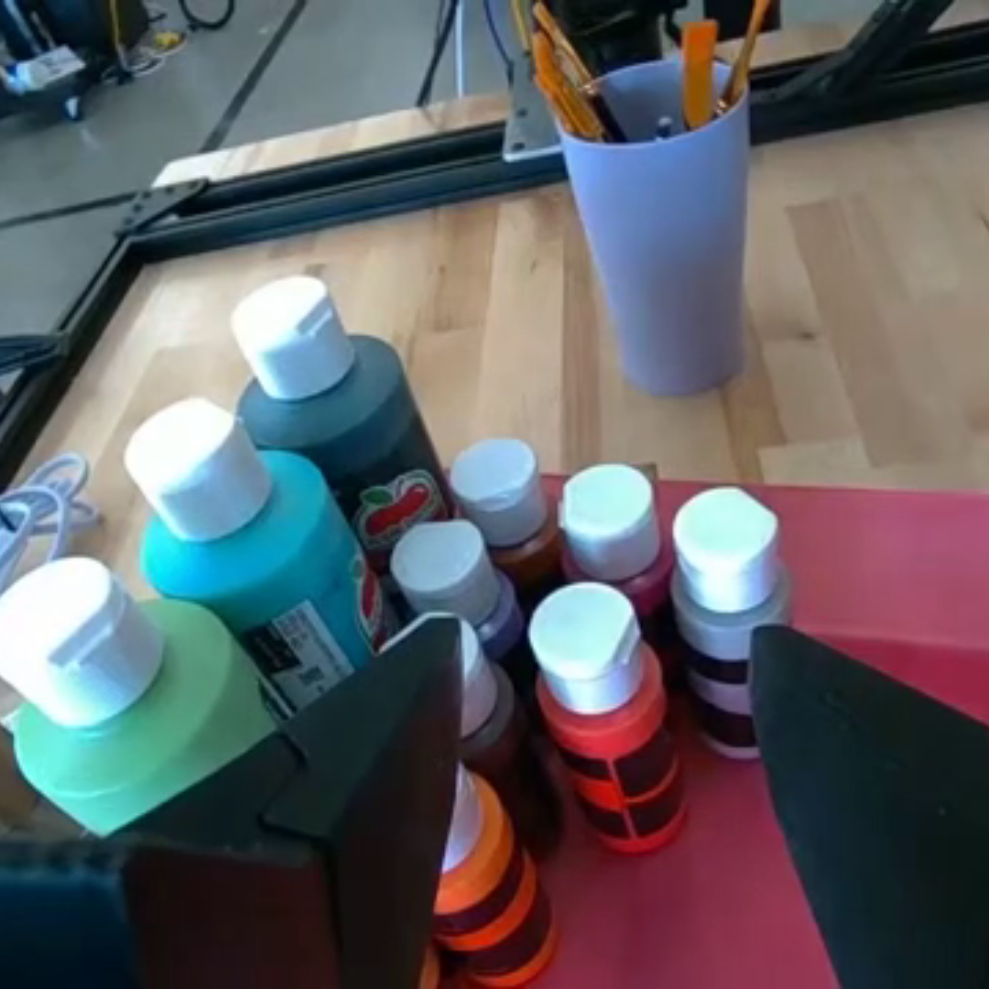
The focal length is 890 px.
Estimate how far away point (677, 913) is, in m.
0.26
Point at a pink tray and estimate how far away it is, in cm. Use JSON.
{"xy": [968, 589], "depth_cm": 28.7}
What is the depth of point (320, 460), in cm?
24.1
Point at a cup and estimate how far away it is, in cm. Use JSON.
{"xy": [657, 188], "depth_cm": 34.5}
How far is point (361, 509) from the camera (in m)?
0.26
